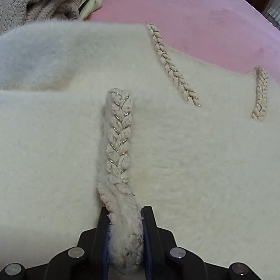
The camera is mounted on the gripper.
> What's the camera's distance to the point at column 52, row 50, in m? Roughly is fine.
Roughly 0.15 metres
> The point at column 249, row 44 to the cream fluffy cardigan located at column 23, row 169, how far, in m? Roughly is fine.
Roughly 0.48 metres
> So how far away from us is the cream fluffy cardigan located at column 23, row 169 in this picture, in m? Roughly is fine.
Roughly 0.11 metres
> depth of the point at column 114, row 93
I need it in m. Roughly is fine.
Roughly 0.15 metres
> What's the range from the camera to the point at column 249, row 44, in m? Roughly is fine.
Roughly 0.38 metres
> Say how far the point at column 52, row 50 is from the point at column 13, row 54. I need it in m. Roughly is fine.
Roughly 0.03 metres
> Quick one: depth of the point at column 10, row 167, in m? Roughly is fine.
Roughly 0.11 metres
